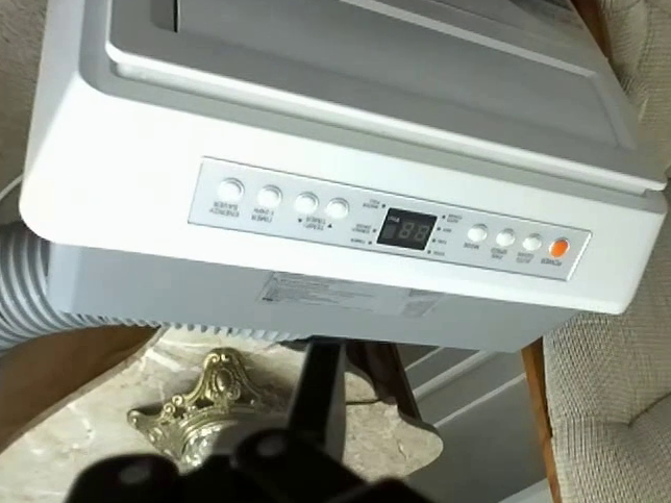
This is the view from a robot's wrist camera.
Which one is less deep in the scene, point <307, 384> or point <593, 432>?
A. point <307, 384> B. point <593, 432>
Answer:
A.
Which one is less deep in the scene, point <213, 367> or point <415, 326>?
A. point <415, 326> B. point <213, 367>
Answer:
A.
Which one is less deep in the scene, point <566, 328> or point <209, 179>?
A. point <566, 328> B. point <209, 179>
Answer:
B.
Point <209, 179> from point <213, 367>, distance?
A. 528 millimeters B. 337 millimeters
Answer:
A.
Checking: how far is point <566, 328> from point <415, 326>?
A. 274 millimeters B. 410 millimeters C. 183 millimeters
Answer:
B.
